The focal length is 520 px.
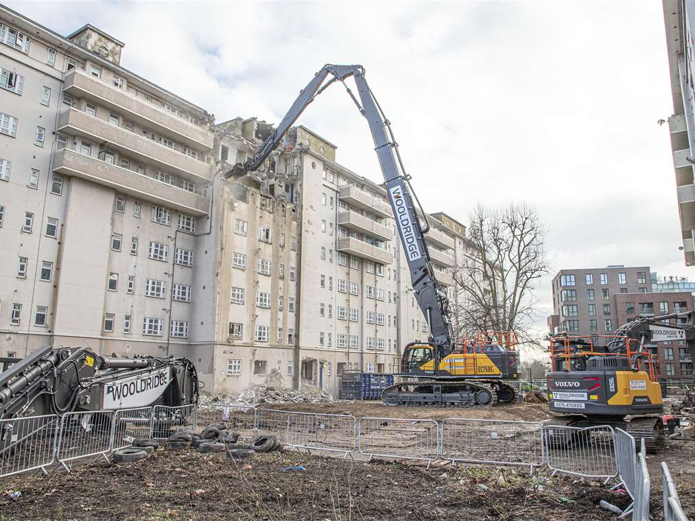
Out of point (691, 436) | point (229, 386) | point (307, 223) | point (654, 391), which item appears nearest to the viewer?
point (654, 391)

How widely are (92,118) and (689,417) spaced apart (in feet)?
114

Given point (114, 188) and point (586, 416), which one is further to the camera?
point (114, 188)

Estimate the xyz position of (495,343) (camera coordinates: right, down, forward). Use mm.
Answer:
(6862, 3858, 24154)

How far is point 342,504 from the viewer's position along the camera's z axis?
7.73 metres

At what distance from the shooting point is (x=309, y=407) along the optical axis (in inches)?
1105

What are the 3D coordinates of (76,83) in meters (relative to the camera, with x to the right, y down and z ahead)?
(-16.06, -10.51, 30.86)

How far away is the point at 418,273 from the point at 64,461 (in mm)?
16530

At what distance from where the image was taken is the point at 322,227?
47.5m

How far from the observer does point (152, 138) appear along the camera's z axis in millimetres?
36910

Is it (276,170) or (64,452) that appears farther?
(276,170)

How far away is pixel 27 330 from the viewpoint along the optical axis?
27.8 m

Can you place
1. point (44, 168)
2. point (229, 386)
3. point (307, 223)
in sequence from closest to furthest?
point (44, 168), point (229, 386), point (307, 223)

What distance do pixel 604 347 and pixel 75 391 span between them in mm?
14137

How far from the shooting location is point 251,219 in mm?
40079

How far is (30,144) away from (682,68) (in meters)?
37.8

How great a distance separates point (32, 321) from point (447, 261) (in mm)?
49494

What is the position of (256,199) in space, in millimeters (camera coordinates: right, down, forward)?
(-7056, -4786, 40611)

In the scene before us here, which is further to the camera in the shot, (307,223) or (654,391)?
(307,223)

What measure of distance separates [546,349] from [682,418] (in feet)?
29.3

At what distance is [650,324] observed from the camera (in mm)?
17614

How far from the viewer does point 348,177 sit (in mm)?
52844

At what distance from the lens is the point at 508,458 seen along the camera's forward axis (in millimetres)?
11710
